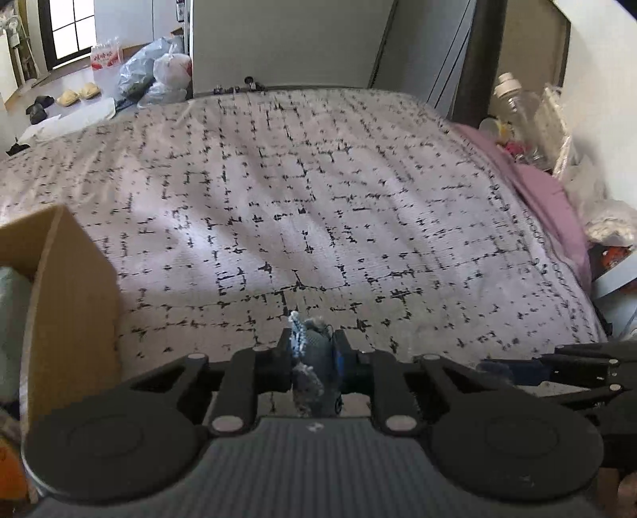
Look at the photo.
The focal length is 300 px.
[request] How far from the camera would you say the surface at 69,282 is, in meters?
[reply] ~0.120 meters.
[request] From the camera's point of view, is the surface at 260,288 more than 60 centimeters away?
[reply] Nope.
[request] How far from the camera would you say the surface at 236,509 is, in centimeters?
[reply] ~3.5 centimeters.
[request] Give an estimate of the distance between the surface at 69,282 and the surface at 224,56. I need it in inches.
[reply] ~53.4 inches.
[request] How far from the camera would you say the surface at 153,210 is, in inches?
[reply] ~10.3 inches.
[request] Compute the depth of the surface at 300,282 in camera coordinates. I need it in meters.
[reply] ~0.239 meters.
